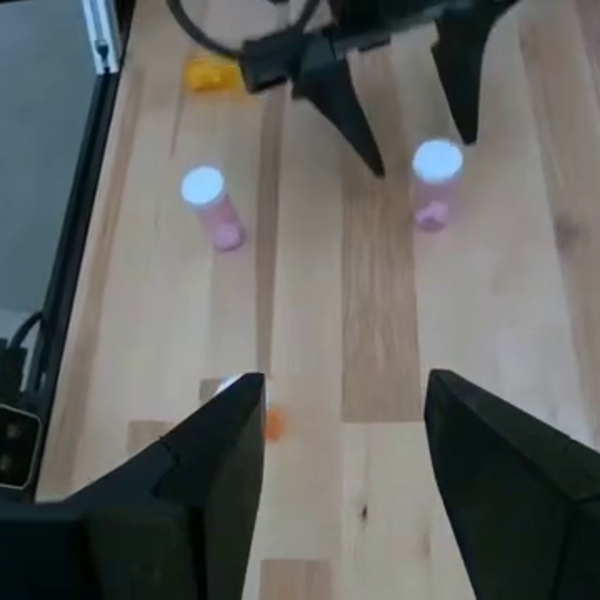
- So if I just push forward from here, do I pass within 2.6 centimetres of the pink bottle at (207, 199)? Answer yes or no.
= no
